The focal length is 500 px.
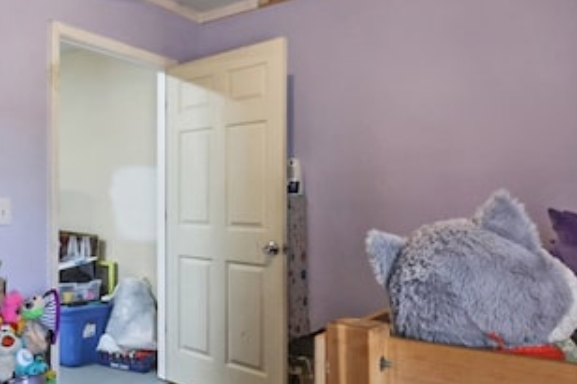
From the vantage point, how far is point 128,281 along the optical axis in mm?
3450

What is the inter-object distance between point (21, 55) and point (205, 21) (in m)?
1.49

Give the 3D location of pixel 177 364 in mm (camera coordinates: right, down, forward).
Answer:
(-724, 1104, 3066)

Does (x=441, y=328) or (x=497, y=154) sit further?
(x=497, y=154)

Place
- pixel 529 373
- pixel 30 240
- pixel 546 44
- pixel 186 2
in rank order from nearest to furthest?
pixel 529 373
pixel 30 240
pixel 546 44
pixel 186 2

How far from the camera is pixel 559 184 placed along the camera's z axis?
255 centimetres

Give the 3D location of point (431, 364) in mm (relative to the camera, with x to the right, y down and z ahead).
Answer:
(228, 297, 930)

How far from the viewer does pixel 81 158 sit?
3875mm

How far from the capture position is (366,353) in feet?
3.04

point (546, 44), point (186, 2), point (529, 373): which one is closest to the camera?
point (529, 373)

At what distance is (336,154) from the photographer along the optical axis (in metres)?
2.96

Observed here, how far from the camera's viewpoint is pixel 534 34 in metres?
2.59

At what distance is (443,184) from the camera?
2.73m

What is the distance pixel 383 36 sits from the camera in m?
2.86

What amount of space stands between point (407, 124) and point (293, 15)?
949 mm

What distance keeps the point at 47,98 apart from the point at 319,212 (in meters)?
1.63

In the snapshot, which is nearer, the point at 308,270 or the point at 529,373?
the point at 529,373

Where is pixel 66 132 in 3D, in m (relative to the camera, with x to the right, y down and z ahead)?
(-1.91, -0.52, 3.95)

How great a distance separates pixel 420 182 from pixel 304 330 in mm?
1044

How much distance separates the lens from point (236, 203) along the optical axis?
2.86 meters

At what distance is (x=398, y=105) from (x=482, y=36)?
18.4 inches

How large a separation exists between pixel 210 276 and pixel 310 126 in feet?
3.49
